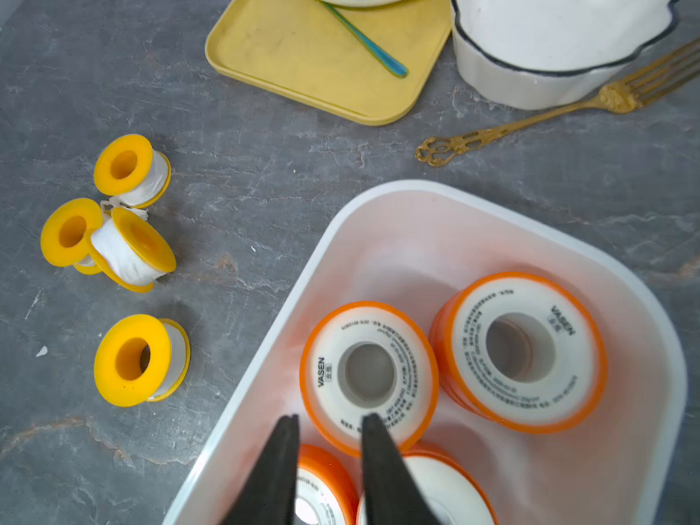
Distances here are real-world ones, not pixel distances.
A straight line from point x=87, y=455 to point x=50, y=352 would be 0.089 metres long.
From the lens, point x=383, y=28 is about 0.275 metres away.
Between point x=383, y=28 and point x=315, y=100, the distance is 0.095 metres.
